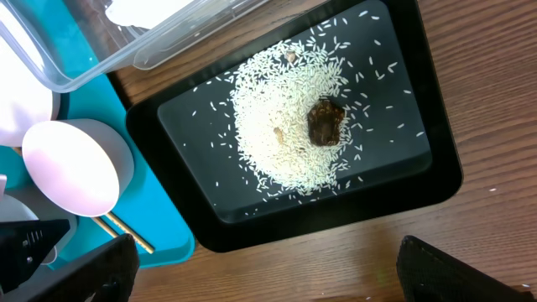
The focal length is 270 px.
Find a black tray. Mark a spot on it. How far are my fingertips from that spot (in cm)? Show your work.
Where the fingertips would meet: pixel (265, 249), depth ~ 9.5 cm
Black tray: pixel (407, 169), depth ~ 26.6 cm
Ahead = object depth - fingertip depth = 26.6 - 9.5 = 17.1 cm
Right of the fingertips ~ 13.9 cm
Down from the fingertips ~ -1.6 cm
Total distance = sqrt(ahead**2 + right**2 + down**2) = sqrt(17.1**2 + 13.9**2 + (-1.6)**2) = 22.1 cm
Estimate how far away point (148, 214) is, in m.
0.368
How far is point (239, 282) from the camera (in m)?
0.388
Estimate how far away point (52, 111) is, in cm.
31.8
